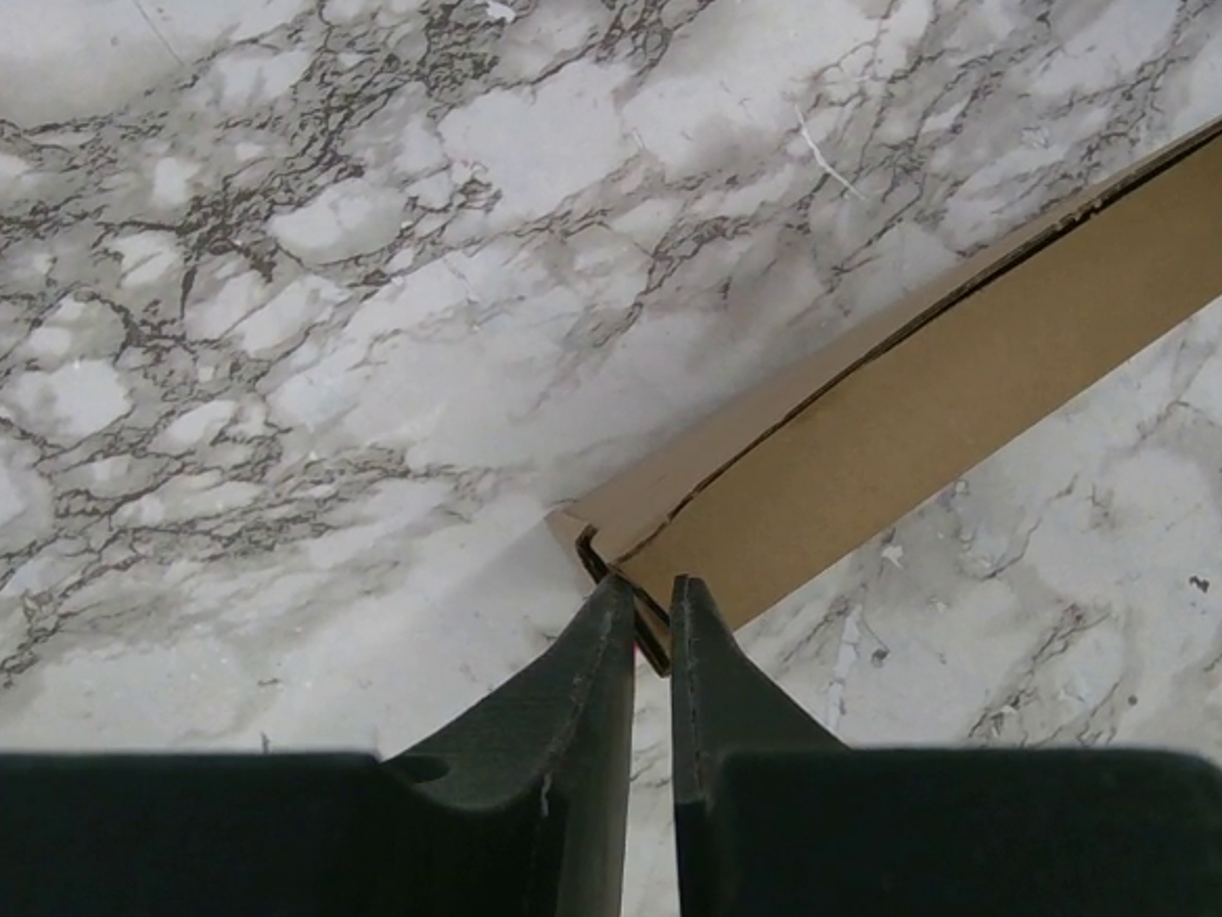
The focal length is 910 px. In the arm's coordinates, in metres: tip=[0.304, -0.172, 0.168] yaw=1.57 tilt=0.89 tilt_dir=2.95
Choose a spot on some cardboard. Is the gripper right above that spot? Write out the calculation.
Cardboard: pixel (773, 488)
Where the gripper would land: (569, 536)
Gap right in the picture ≈ 0.028 m
Gap up in the picture ≈ 0.017 m
Picture right, in the arm's axes = (cos(yaw), sin(yaw)) = (cos(1.57), sin(1.57)) = (0.001, 1.000)
Picture up, in the arm's axes = (-sin(yaw), cos(yaw)) = (-1.000, 0.001)
Move = gap right × picture right + gap up × picture up = 0.028 × (0.001, 1.000) + 0.017 × (-1.000, 0.001) = (-0.017, 0.028) m
Goal = tip + move = (0.304, -0.172) + (-0.017, 0.028) = (0.287, -0.144) m
Length of the move = √((-0.017)² + 0.028²) = 0.033 m
Lined up (within 0.02 m)? 0.033 ≥ 0.02, so no
